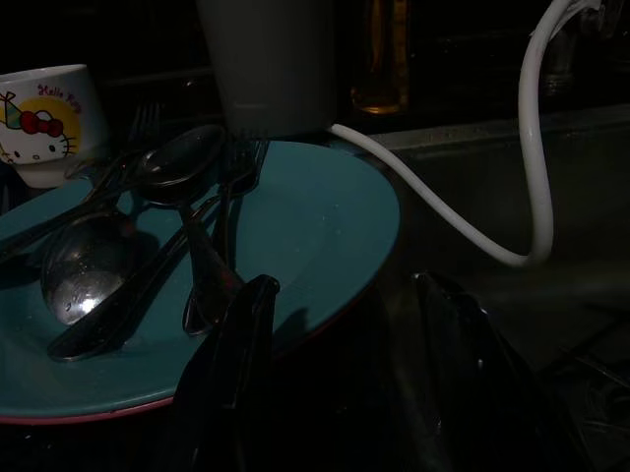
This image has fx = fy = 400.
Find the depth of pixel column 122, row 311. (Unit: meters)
0.163 m

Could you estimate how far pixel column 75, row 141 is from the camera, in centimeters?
31.5 cm

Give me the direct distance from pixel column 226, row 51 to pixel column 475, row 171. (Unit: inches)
10.2 in

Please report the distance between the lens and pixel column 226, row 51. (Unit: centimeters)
33.6 cm

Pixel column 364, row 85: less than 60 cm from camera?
Yes

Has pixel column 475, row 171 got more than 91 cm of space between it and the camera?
No

